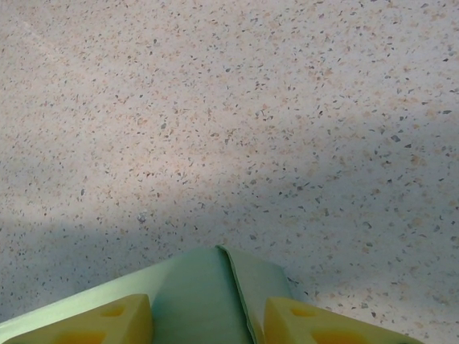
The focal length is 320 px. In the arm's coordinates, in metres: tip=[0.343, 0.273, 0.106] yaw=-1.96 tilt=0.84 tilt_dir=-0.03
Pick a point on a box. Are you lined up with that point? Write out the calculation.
Box: at (202, 321)
Where the gripper would land if lowered straight down: (207, 313)
Gap right in the image ≈ 0.001 m
Gap up in the image ≈ -0.002 m
Image right, in the arm's axes = (cos(yaw), sin(yaw)) = (cos(-1.96), sin(-1.96)) = (-0.379, -0.925)
Image up, in the arm's axes = (-sin(yaw), cos(yaw)) = (0.925, -0.379)
Move = gap right · image right + gap up · image up = 0.001 · (-0.379, -0.925) + (-0.002) · (0.925, -0.379) = (-0.002, 0.000) m
New position = tip + move = (0.343, 0.273) + (-0.002, 0.000) = (0.341, 0.273) m
Length of the move = √((-0.002)² + 0.000²) = 0.002 m
Lined up (within 0.02 m)? 0.002 < 0.02, so yes
